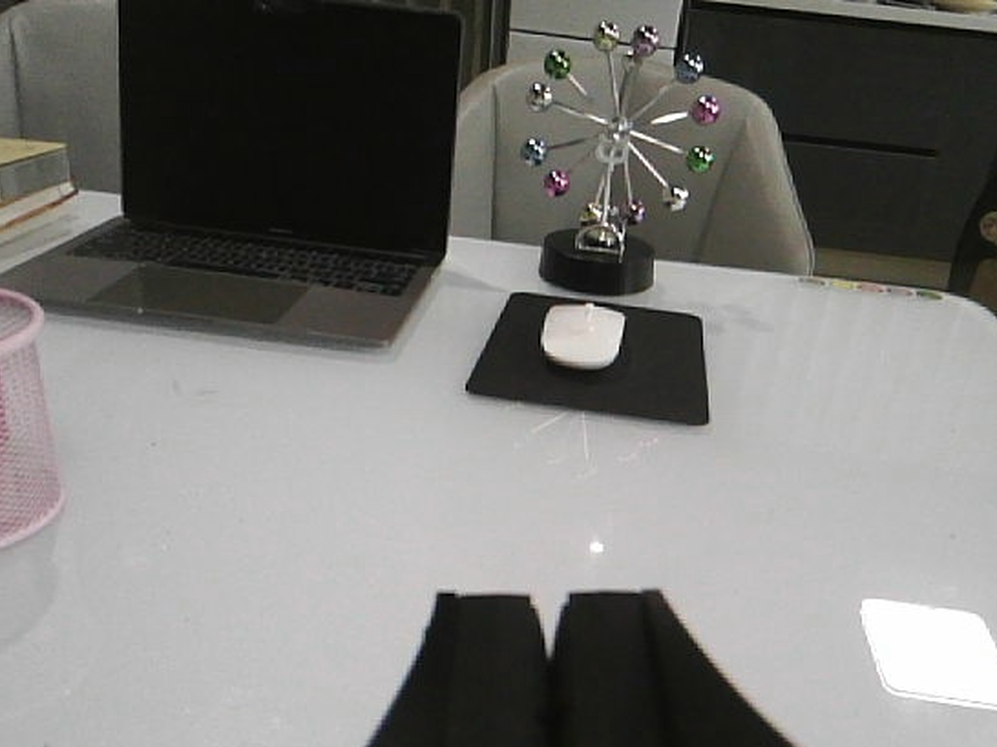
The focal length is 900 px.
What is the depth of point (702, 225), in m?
1.021
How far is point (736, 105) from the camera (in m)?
1.016
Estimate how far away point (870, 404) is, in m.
0.643
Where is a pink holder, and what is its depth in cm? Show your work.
Position in the image: (6, 464)
Endpoints: (10, 291), (10, 543)
Apparent size = 543 - 291 = 252 px
True size ≈ 11.8 cm
Distance from the camera = focal length · true size / apparent size = 900 · 11.8 / 252 = 42.1 cm
